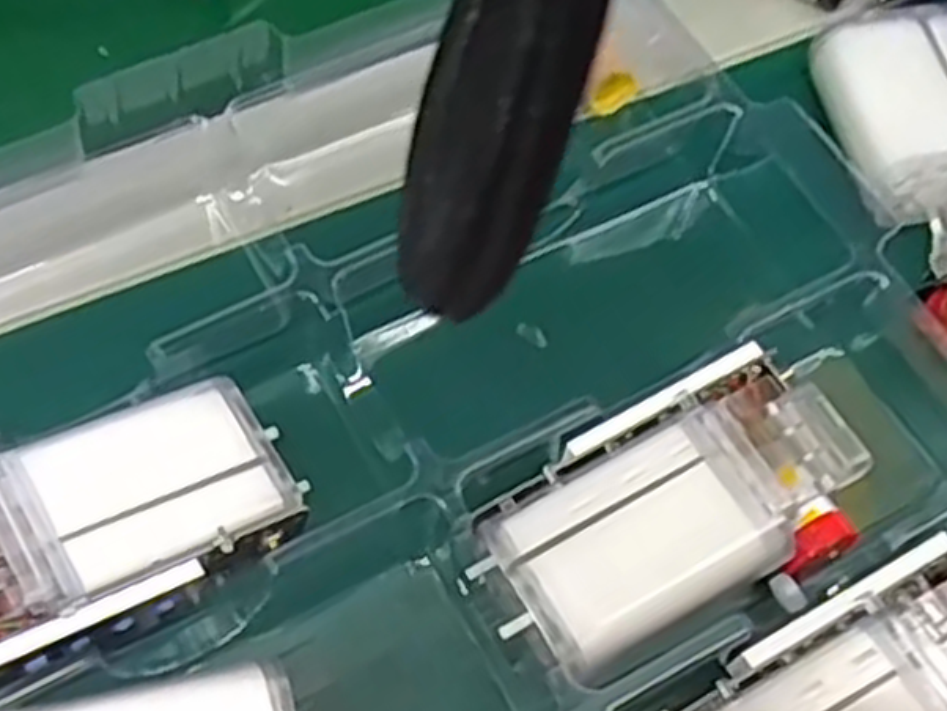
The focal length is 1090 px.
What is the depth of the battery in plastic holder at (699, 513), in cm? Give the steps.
Endpoints: (499, 631), (857, 434)
Real size ≈ 8.8 cm
Size in pixels = √((857 − 499)² + (631 − 434)²) = 409 px
Depth = focal length × real size / size in pixels = 1090 × 8.8 / 409 = 23.5 cm
